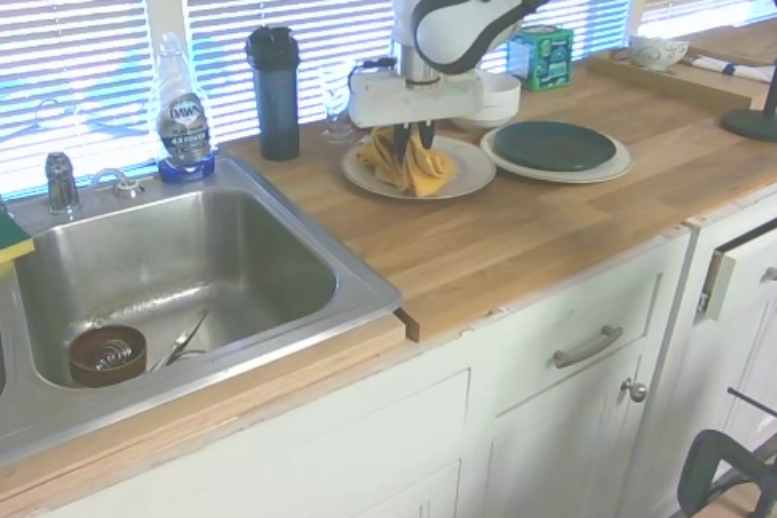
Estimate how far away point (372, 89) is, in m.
0.909
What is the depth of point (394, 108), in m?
0.933
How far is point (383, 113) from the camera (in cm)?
93.3
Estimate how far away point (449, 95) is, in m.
0.940
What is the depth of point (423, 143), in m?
0.983
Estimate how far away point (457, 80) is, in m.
0.929
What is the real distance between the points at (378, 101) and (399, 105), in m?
0.033
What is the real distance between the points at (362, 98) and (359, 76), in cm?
3.2
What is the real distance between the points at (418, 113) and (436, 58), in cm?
19.6
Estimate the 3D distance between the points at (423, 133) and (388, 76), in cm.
12.0
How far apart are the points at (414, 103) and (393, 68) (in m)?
0.066
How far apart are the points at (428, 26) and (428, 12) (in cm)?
1.7
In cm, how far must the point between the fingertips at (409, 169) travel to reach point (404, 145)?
5.5
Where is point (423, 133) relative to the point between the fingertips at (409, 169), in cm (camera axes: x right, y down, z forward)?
1.6, -5.4, -4.2
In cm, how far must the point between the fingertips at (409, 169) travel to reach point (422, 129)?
7.8
